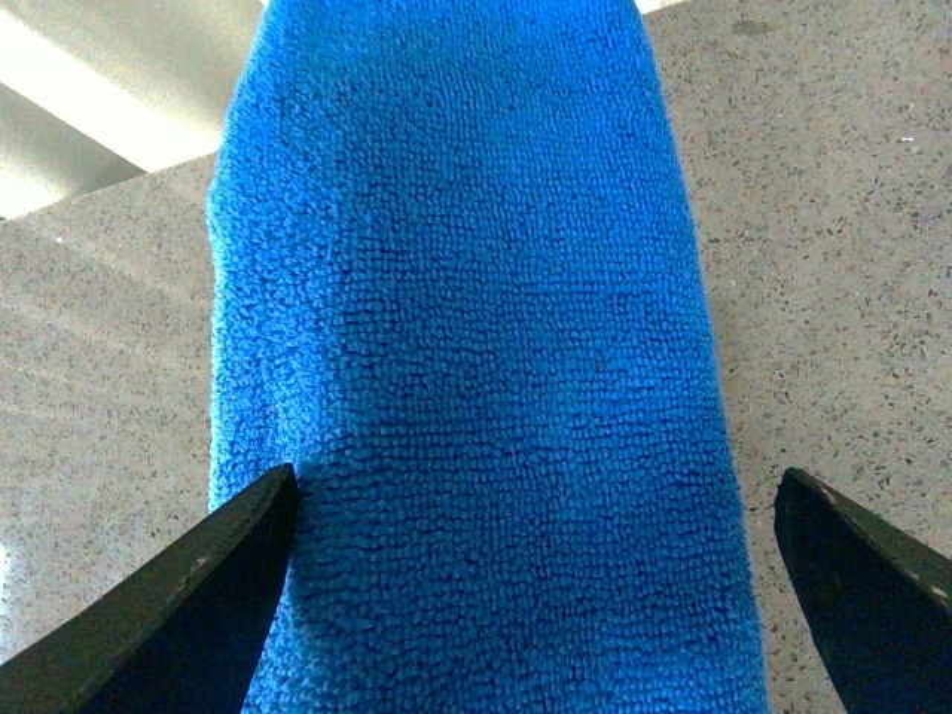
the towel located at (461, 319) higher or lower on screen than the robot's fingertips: Higher
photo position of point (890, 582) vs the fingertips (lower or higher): Lower
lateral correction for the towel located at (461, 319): Left
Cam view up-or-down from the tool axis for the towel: Up
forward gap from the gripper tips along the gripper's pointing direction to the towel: 1.9 centimetres
